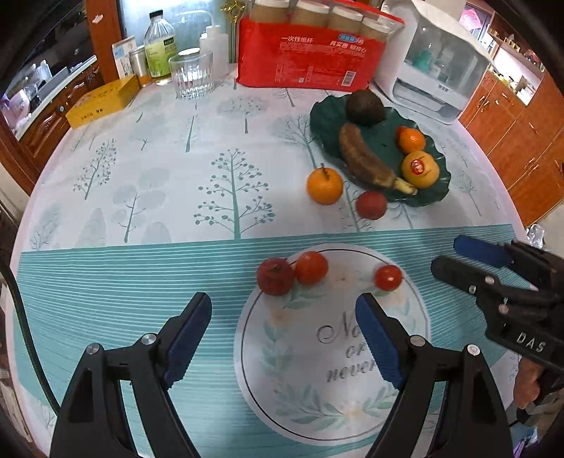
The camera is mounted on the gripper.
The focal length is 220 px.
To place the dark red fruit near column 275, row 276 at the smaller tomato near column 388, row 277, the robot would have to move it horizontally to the right in the image.
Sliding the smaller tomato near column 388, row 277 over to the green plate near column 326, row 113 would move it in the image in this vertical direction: up.
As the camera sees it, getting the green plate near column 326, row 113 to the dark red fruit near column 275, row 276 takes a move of 76 millimetres to the left, 226 millimetres down and 123 millimetres back.
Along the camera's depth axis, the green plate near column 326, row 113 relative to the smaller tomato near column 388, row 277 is farther.
